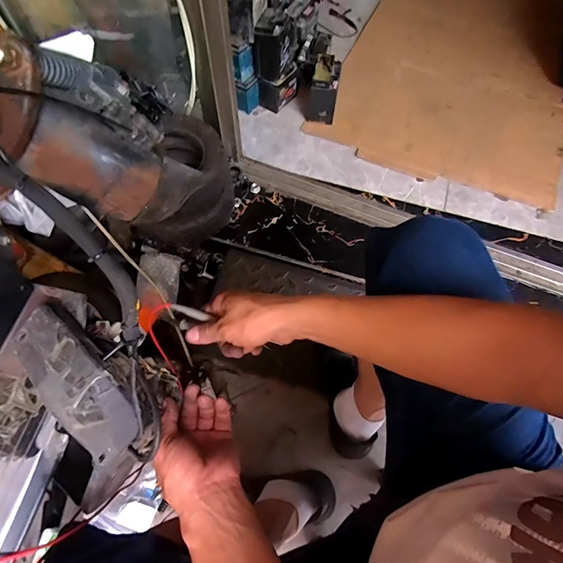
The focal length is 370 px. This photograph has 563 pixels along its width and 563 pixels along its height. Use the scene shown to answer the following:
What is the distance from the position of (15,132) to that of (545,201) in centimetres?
117.5

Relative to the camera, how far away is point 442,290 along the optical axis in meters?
0.397

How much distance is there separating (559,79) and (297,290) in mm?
1140

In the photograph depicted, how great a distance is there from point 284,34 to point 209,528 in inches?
41.99

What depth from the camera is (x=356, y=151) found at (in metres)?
1.048

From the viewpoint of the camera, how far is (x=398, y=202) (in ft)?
3.214

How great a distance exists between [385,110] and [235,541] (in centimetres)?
117.8

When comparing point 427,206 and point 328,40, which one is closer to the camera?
point 427,206

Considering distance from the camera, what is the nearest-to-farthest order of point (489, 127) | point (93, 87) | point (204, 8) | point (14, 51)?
point (14, 51)
point (93, 87)
point (204, 8)
point (489, 127)

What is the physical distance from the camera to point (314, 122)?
3.593 feet

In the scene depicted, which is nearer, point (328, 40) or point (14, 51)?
point (14, 51)

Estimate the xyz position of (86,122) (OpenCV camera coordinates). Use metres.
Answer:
(-0.202, -0.164, 0.382)

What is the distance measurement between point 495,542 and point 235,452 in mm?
271

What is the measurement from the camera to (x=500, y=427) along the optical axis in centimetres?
41.7

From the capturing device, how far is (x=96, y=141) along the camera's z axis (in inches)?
15.51

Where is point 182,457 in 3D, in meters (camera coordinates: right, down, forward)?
(-0.104, 0.185, 0.388)

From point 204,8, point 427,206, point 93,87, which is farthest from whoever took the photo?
point 427,206

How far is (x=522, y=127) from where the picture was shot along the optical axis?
111.8cm

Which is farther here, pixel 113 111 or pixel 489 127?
pixel 489 127

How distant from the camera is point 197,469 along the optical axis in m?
0.384

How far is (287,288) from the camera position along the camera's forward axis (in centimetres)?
85.2

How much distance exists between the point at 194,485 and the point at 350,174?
0.842m

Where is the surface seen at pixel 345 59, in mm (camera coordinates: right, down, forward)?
(212, -739, 1231)
